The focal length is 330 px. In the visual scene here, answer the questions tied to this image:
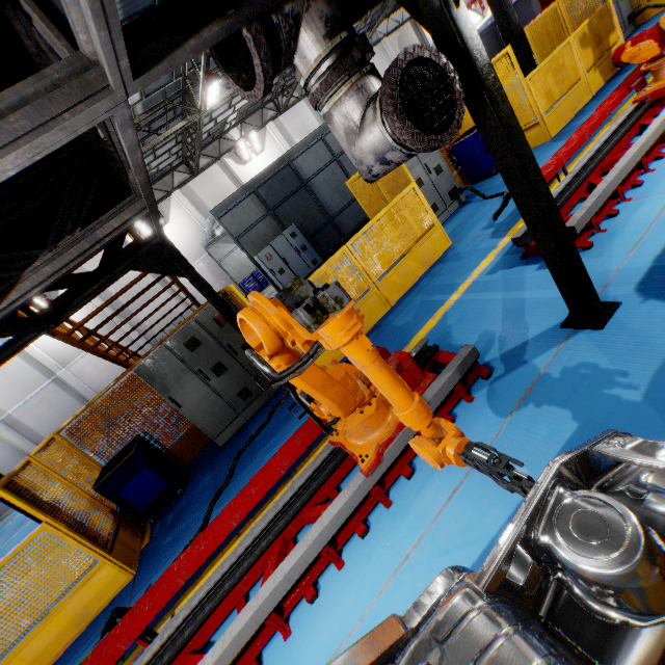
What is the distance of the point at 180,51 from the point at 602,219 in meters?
4.80

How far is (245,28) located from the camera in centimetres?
189

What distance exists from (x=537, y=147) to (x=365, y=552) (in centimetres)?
963

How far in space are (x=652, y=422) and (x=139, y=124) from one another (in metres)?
18.3

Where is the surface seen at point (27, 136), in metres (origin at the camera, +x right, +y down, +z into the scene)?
(-1.35, -0.86, 1.47)

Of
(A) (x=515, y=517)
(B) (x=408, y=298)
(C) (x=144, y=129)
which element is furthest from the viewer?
(C) (x=144, y=129)

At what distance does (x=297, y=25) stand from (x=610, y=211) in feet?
14.0

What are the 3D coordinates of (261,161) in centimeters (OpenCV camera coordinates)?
(-490, -1176, 2288)

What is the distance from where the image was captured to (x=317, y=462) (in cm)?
355

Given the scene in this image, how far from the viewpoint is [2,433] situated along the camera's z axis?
1817cm

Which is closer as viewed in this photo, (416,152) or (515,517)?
(515,517)

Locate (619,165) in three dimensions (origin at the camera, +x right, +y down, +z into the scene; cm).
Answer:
(365, -212, 422)

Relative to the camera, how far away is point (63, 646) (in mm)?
4676

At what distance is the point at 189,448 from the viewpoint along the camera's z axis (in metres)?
7.06

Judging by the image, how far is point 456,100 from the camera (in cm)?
215

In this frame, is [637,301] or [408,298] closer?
[637,301]

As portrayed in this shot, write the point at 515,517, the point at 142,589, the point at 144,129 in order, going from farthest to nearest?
the point at 144,129 > the point at 142,589 > the point at 515,517

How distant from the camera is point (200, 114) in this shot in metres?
14.3

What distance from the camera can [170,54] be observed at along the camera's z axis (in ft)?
5.46

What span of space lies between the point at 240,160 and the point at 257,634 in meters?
24.7

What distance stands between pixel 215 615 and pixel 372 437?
224cm

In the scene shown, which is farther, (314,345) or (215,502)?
(215,502)

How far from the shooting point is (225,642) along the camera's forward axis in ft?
8.43
